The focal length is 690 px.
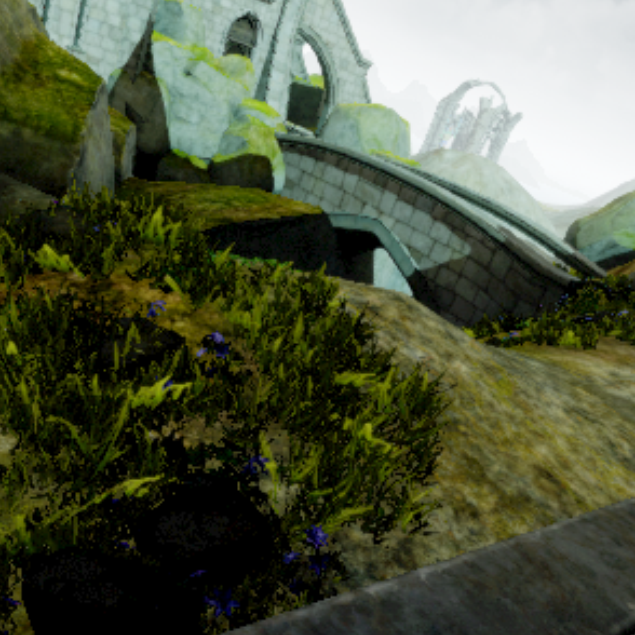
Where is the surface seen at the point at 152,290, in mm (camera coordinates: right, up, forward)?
(-1279, 186, 5333)

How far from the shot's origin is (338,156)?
20900mm

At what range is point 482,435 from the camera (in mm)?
5403

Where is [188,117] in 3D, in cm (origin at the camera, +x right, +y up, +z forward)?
(-409, 617, 2250)

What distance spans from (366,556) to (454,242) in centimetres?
1499

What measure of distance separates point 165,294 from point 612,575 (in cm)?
358

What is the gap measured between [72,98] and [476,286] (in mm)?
11488

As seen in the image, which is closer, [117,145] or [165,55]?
[117,145]

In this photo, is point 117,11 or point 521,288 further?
point 117,11

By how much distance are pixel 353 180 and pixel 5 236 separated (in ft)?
52.0

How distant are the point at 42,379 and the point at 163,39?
68.1 ft

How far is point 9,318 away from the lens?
174 inches

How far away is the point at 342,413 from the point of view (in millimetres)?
4444

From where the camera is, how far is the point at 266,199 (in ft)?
31.8

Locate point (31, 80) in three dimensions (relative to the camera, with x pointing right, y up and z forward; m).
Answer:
(-3.28, 2.65, 8.14)

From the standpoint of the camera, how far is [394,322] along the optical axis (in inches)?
252

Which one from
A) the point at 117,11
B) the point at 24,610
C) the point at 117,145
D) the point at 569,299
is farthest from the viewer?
the point at 117,11

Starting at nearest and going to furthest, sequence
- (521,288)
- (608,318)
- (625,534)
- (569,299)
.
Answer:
(625,534) < (608,318) < (569,299) < (521,288)

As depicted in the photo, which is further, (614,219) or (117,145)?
(614,219)

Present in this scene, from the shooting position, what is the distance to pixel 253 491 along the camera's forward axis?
11.9 feet

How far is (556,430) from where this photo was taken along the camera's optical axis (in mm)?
6144

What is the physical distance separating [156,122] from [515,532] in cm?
2032

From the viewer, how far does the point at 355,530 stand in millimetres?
3751
